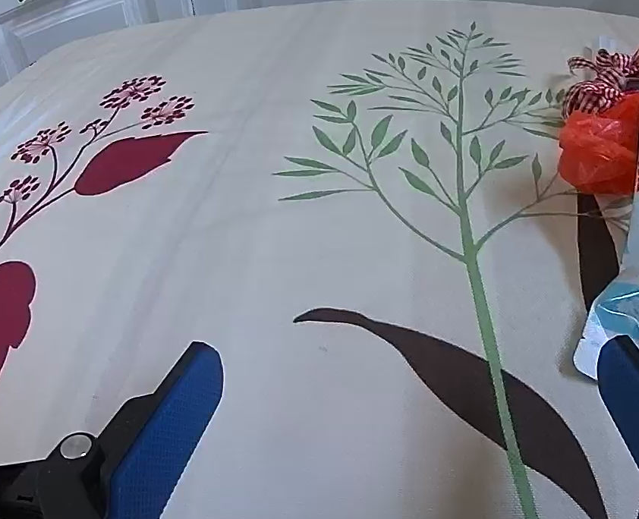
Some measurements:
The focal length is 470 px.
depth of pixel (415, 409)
13.5 cm
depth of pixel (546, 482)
11.0 cm
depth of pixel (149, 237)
20.7 cm
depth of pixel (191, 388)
10.5 cm
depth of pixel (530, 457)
11.7 cm
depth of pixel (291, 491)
12.3 cm
